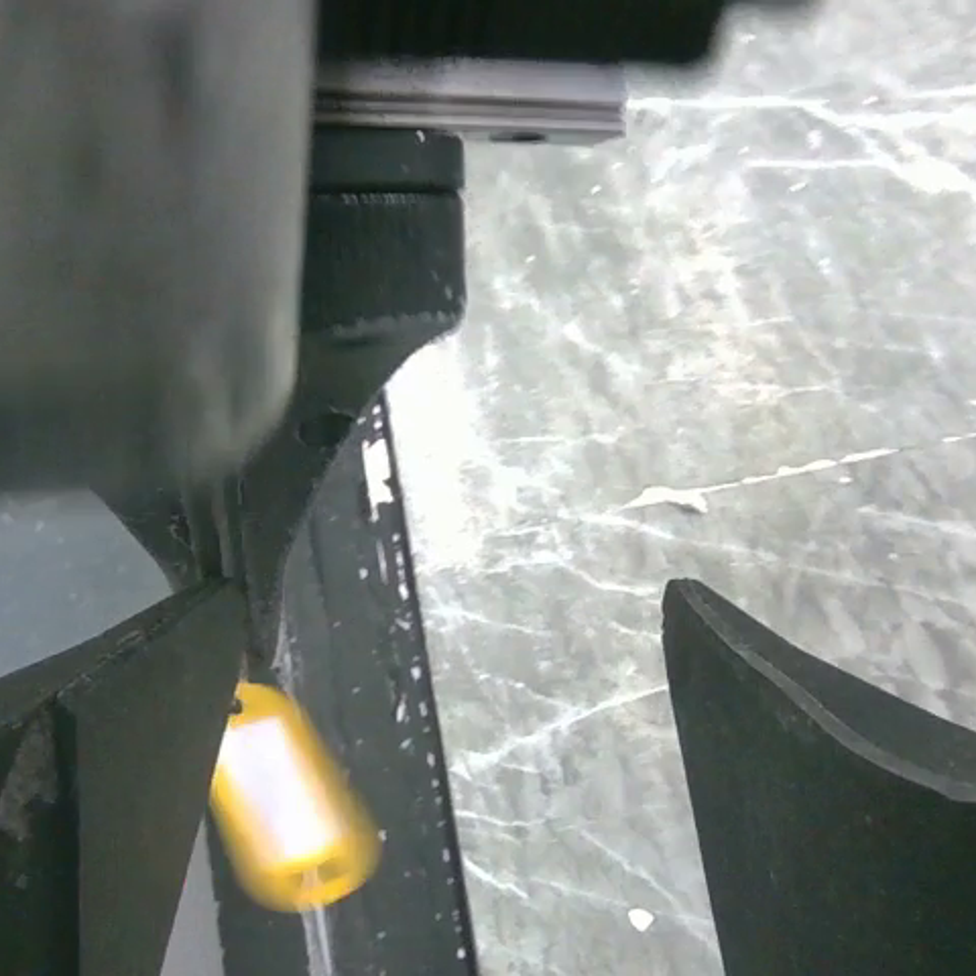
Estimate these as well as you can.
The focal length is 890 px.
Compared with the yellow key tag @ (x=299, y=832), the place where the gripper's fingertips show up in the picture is higher.
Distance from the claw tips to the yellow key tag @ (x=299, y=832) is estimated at 2.2 inches.
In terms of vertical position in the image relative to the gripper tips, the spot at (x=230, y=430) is further up.
